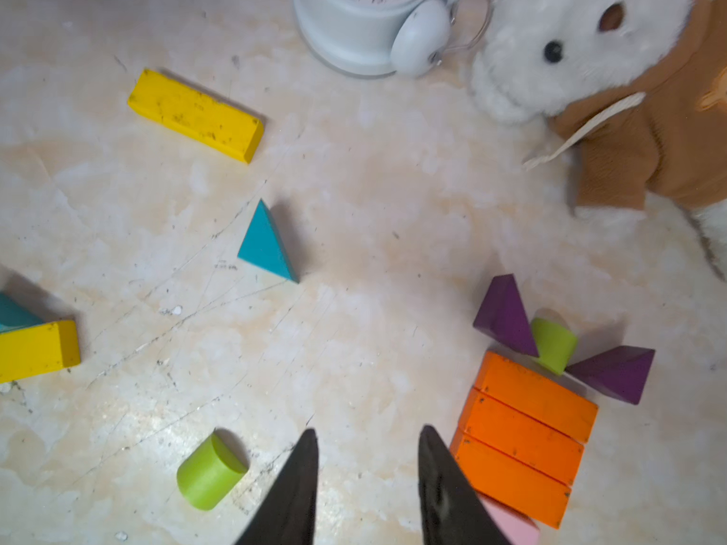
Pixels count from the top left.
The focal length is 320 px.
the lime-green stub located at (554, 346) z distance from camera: 9.7 inches
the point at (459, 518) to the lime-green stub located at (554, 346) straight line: 8.6 inches
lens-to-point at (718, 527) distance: 10.2 inches
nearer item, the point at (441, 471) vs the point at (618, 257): The point at (441, 471)
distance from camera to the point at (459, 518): 2.6 inches
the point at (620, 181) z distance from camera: 9.2 inches
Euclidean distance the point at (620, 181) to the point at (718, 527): 10.8 inches
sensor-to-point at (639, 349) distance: 9.7 inches
